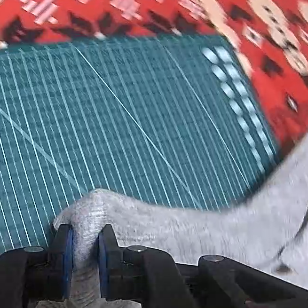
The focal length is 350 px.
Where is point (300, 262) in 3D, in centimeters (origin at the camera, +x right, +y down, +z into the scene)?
(12.5, 8.8, 26.5)

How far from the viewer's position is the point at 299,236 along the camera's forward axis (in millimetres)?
265

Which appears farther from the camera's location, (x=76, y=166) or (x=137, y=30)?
(x=137, y=30)

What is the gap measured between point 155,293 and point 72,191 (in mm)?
143

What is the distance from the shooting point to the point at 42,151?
0.693 feet

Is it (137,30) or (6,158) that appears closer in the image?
(6,158)

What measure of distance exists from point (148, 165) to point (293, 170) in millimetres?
126

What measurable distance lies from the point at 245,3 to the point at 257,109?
0.159 metres

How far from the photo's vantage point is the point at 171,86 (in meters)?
0.282

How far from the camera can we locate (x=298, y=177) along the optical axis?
278mm

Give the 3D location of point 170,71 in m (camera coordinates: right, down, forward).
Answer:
(0.015, -0.068, 0.287)

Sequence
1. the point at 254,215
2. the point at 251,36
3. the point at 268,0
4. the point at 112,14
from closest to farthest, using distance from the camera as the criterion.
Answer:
the point at 254,215, the point at 112,14, the point at 251,36, the point at 268,0

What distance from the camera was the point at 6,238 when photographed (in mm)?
182

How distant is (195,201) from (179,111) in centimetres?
7.3

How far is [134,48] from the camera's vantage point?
0.914ft

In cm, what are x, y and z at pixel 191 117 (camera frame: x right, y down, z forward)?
(3.1, -2.9, 28.0)

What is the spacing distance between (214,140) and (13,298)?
23.2 cm

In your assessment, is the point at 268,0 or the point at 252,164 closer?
the point at 252,164

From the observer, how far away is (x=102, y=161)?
9.02 inches

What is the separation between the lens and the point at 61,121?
22.5cm

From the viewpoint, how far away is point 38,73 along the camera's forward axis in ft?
0.751

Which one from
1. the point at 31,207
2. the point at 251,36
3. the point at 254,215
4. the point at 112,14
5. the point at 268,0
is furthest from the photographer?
the point at 268,0

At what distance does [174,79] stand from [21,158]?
0.143 m
